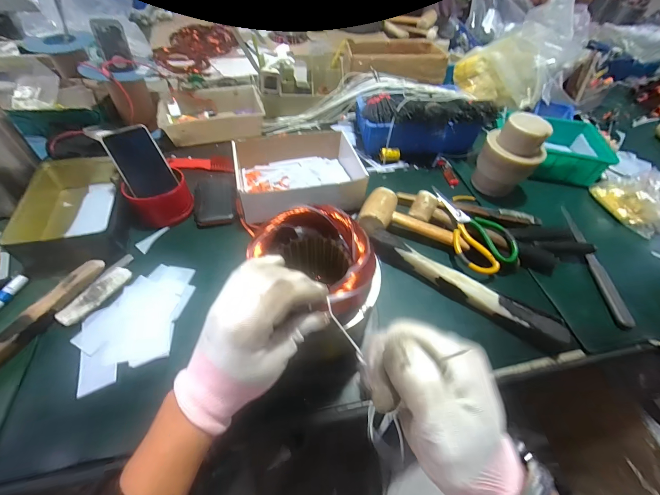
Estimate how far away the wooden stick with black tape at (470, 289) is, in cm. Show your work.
Edge pixels: (372, 242), (572, 347)
True size ≈ 36.3 cm
Size in the image = √((572 - 372)² + (347 - 242)²) = 226 px
Focal length ≈ 290 px
Depth = focal length × true size / size in the image = 290 × 36.3 / 226 = 46.6 cm
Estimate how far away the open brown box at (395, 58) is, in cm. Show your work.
Edge pixels: (341, 52), (448, 64)
True size ≈ 31.1 cm
Size in the image = √((448 - 341)² + (64 - 52)²) = 108 px
Depth = focal length × true size / size in the image = 290 × 31.1 / 108 = 83.5 cm
